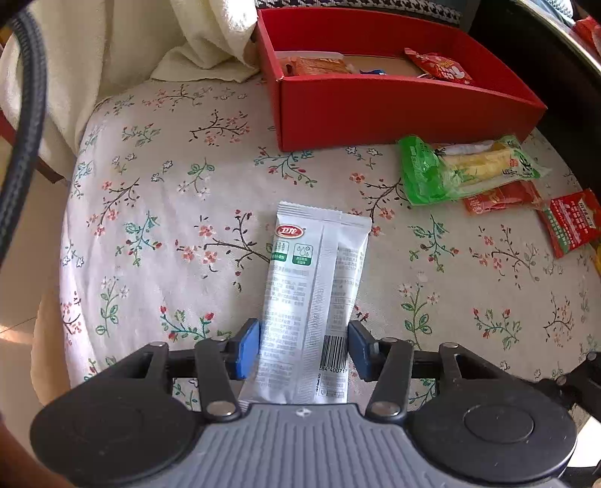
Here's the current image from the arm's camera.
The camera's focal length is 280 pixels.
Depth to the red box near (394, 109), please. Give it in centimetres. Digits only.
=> 17.7
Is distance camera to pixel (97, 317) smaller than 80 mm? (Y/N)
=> N
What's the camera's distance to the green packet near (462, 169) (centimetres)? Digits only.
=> 18.3
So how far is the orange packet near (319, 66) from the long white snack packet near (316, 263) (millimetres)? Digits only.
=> 199
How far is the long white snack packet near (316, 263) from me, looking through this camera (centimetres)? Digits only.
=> 15.6
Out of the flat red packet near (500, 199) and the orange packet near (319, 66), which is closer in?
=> flat red packet
